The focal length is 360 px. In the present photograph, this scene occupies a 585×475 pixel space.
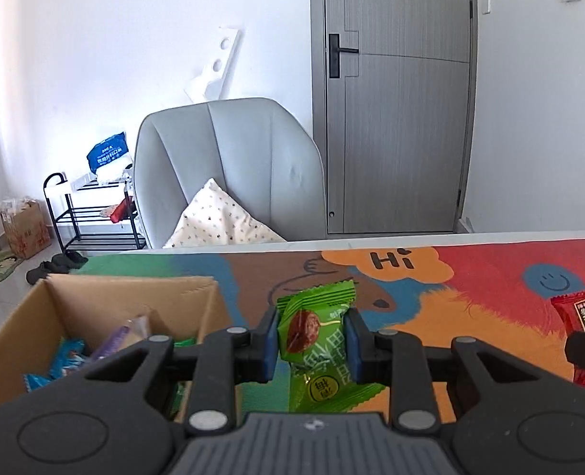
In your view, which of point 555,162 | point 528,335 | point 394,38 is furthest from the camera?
point 394,38

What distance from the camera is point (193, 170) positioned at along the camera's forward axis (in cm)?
80.3

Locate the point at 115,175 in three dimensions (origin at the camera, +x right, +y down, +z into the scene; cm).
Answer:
(-96.5, -33.3, 175.3)

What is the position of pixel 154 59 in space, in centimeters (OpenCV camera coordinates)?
(-74.1, -93.2, 161.0)

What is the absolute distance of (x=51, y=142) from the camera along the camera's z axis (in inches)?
72.03

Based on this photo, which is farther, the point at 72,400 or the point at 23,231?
the point at 23,231

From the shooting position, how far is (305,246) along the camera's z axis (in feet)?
1.564

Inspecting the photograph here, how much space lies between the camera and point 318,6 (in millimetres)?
1473

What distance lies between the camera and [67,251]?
185.3 cm

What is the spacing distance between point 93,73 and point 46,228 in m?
1.108

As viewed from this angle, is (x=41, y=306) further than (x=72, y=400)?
Yes

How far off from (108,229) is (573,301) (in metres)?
2.252

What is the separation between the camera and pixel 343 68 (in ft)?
5.297

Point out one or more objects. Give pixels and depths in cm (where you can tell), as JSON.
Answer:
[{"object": "red packet", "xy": [579, 323], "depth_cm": 14.9}, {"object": "open cardboard box", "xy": [7, 342]}, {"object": "green snack packet", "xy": [316, 345], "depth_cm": 13.5}, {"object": "grey chair", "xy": [227, 165], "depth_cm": 85.9}]

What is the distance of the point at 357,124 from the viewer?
174.6 cm

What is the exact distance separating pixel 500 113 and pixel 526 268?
133.5cm

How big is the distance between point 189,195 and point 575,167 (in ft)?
3.880

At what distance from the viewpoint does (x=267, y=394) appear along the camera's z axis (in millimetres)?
264
